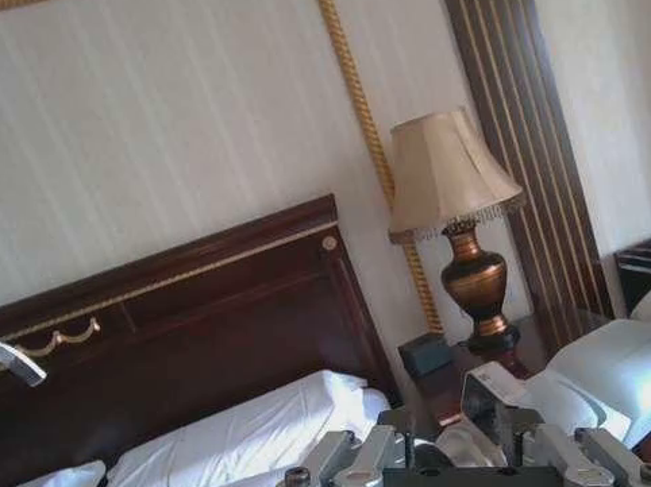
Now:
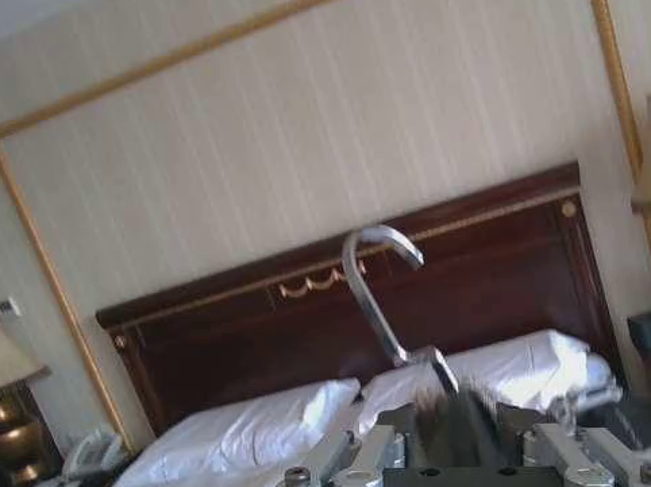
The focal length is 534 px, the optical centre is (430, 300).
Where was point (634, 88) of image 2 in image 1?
[379, 122]
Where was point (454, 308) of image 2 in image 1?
[216, 359]
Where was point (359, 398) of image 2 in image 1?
[104, 484]
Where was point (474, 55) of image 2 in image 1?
[212, 84]
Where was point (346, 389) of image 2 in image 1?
[85, 475]
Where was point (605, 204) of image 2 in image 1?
[366, 236]
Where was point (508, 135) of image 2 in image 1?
[258, 169]
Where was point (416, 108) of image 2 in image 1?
[148, 139]
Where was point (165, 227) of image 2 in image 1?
out of view
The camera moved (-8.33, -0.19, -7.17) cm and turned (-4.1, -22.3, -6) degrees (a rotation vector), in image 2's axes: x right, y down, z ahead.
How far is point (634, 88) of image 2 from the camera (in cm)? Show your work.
Match in image 1: (379, 122)
Lens distortion: small
Corrected for the turn = (379, 122) rotated by (4.1, 22.3, 6) degrees = (616, 75)
Shift in x = 616 - 634 = -18 px
Pixels from centre = 616 - 430 = 186 px
Depth = (focal length * move right - pixels from centre * move ahead) / shift = (534 * (-8.33) - 186 * (-7.17)) / (-18) = (-4448.22 - (-1333.62)) / (-18) = -3114.6 / (-18) = 173.0 cm
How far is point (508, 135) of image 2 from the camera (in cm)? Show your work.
Match in image 1: (258, 169)
Lens distortion: small
Corrected for the turn = (258, 169) rotated by (4.1, 22.3, 6) degrees = (486, 127)
Shift in x = 486 - 508 = -22 px
Pixels from centre = 486 - 430 = 56 px
Depth = (focal length * move right - pixels from centre * move ahead) / shift = (534 * (-8.33) - 56 * (-7.17)) / (-22) = (-4448.22 - (-401.52)) / (-22) = -4046.7 / (-22) = 183.9 cm
